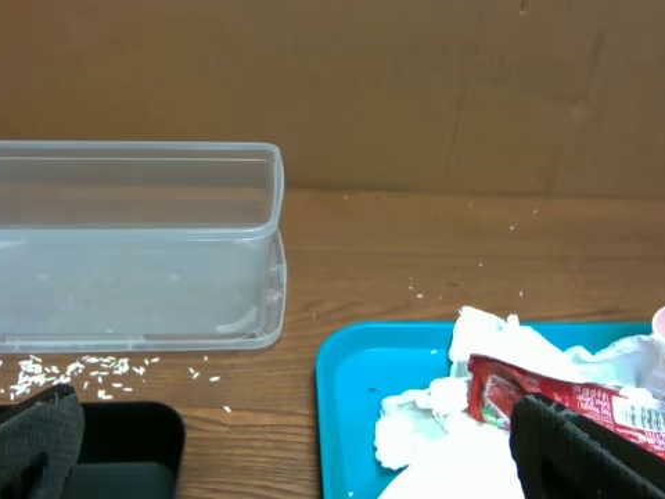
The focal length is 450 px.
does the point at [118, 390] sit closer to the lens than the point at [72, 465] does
No.
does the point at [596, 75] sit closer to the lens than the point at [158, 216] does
No.
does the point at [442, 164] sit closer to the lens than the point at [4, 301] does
No.
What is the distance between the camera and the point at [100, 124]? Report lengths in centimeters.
55.9
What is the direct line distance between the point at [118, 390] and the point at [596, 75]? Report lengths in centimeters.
61.8
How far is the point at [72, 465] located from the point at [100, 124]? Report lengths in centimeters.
57.0
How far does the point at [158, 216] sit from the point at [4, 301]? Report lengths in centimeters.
18.0
